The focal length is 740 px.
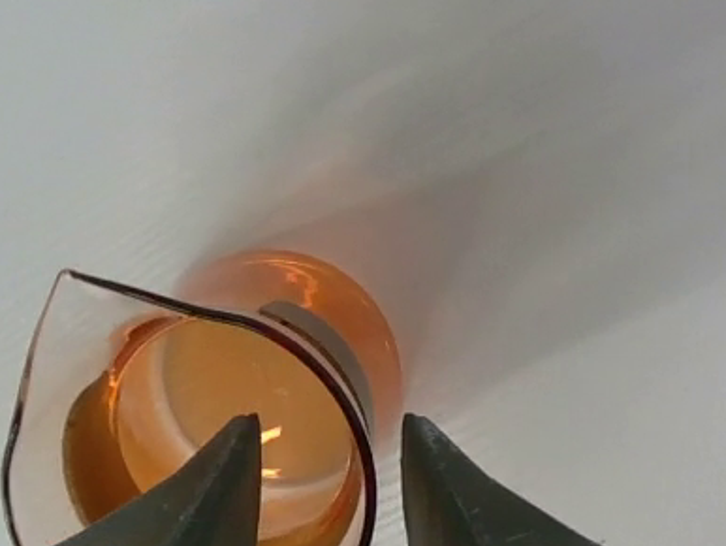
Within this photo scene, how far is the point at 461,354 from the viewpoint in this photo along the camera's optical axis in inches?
10.18

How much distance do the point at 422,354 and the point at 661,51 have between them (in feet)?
0.42

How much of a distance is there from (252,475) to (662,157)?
7.47 inches

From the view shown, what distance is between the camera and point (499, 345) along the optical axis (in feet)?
0.85

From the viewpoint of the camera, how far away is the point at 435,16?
0.837 ft

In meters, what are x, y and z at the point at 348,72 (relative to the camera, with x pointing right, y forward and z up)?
(-0.005, 0.256, 0.067)

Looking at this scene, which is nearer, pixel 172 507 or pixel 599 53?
pixel 172 507

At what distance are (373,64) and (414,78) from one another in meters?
0.01

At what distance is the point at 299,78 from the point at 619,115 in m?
0.11

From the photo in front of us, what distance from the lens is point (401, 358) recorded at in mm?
259

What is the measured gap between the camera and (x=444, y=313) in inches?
10.17

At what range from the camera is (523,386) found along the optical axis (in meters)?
0.26

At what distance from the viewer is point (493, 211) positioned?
257 mm

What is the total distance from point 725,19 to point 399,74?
0.11 meters

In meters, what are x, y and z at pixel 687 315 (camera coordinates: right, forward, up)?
(0.112, 0.258, -0.015)

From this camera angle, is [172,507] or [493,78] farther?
[493,78]

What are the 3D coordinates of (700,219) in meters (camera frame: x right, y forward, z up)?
(0.115, 0.257, 0.018)

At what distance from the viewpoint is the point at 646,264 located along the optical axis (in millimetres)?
258

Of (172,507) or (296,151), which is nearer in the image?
(172,507)

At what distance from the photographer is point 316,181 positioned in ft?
0.84

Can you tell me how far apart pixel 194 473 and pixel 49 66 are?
7.84 inches
